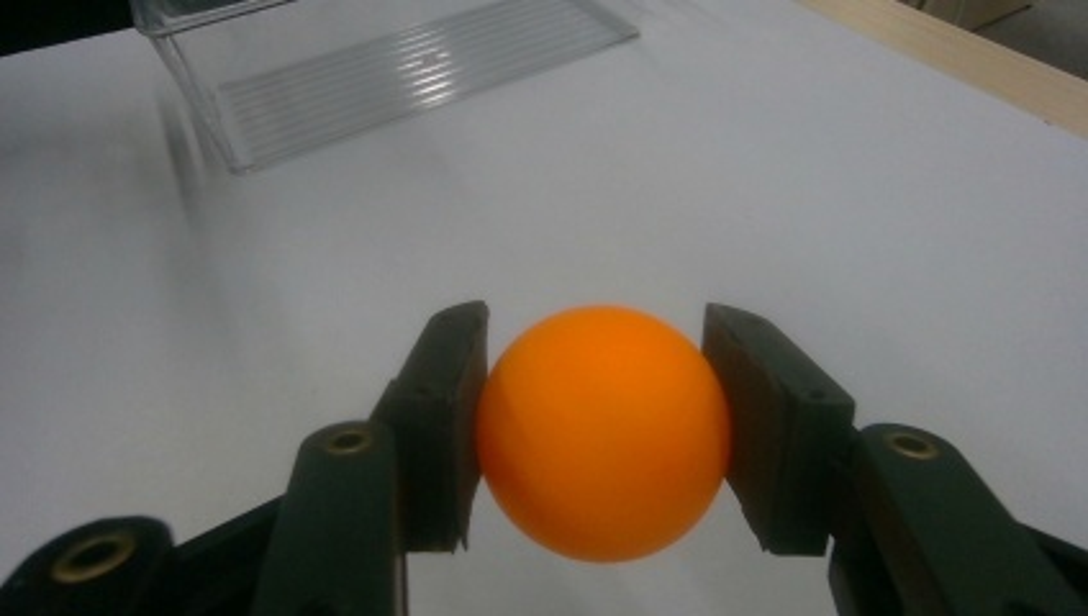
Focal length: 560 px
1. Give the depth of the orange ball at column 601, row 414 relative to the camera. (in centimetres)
about 7.2 cm
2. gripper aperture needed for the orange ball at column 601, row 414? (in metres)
about 0.036 m
